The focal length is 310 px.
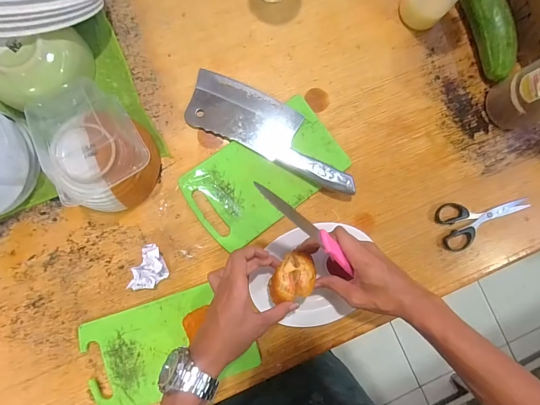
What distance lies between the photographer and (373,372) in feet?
4.183

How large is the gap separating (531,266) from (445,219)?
1159 millimetres

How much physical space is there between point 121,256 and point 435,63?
577 mm

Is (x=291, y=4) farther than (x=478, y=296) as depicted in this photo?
No

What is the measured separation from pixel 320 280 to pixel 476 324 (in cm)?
136.0

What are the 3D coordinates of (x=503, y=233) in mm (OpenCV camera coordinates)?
(369, 48, 494)

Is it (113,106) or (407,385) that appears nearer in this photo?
(113,106)

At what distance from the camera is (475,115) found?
1.672 feet

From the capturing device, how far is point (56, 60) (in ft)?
1.390

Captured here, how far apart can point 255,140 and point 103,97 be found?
0.215 metres

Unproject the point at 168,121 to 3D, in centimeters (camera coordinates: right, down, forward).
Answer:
(-15.4, -12.2, 47.2)

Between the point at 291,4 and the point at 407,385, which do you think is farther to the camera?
the point at 407,385

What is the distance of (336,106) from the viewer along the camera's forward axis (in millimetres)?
492

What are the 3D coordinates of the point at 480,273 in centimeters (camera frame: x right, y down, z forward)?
(33.0, 11.1, 49.1)

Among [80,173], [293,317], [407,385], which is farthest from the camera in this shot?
[407,385]

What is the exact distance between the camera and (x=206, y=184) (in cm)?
46.5

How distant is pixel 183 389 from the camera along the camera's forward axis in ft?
1.033

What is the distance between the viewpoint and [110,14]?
47.7 centimetres

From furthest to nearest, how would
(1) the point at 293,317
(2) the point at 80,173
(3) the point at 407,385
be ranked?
(3) the point at 407,385, (1) the point at 293,317, (2) the point at 80,173

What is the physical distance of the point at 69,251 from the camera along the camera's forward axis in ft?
1.494

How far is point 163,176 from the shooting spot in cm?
46.7

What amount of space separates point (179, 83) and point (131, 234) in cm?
24.0

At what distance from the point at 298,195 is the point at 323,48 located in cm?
23.7
